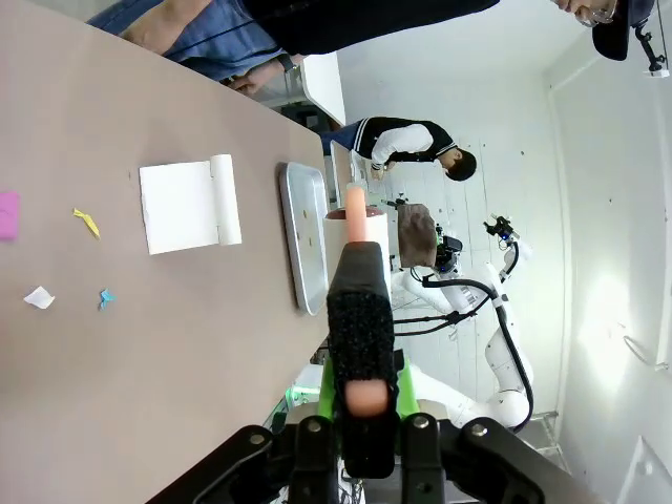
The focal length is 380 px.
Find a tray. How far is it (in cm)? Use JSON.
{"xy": [301, 183], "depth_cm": 95.8}
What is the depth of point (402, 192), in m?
3.593
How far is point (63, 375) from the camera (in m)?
0.267
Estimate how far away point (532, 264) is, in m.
3.316
